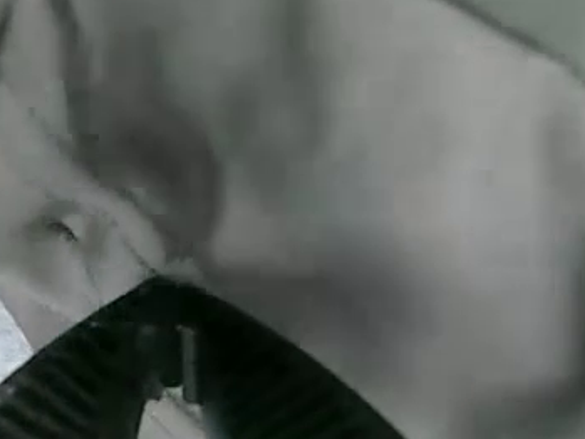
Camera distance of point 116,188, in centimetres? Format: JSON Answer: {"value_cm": 12.1}
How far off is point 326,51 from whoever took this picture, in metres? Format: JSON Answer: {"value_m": 0.104}
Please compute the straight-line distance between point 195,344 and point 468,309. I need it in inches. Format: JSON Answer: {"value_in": 1.8}
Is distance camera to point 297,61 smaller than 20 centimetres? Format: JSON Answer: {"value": true}
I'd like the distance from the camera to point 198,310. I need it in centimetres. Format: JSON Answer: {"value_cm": 12.4}
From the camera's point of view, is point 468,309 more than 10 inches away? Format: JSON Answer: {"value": false}
